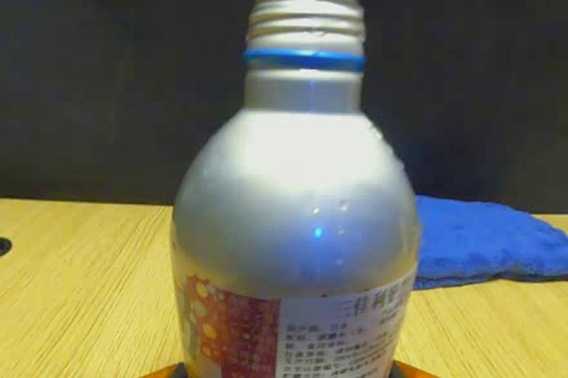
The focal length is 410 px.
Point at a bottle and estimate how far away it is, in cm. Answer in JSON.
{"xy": [293, 218], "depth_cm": 8.0}
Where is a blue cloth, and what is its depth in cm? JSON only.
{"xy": [488, 241], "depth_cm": 32.9}
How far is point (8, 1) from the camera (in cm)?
33.5
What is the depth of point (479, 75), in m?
0.402
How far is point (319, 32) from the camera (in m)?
0.083
